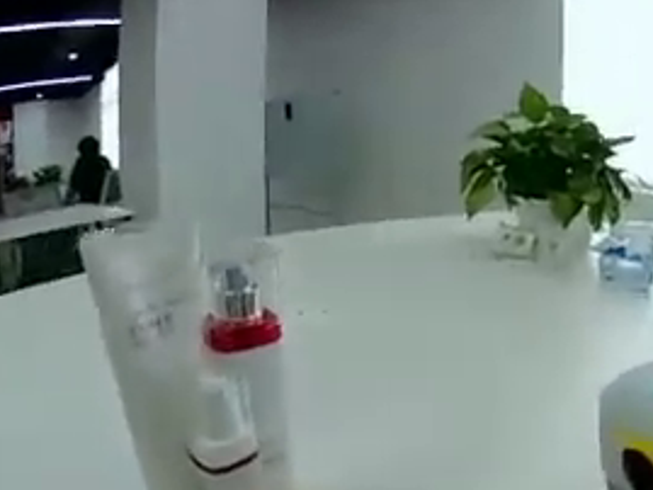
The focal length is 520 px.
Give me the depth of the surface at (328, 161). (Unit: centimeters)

The camera is 352.1 cm from the surface at (328, 161).

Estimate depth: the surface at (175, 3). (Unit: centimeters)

Roughly 257.7 cm.

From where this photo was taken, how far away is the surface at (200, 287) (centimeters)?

24.3 cm from the camera.

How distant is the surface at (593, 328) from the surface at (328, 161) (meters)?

Roughly 3.003 m in a straight line.

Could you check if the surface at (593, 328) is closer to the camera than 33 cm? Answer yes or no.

No.

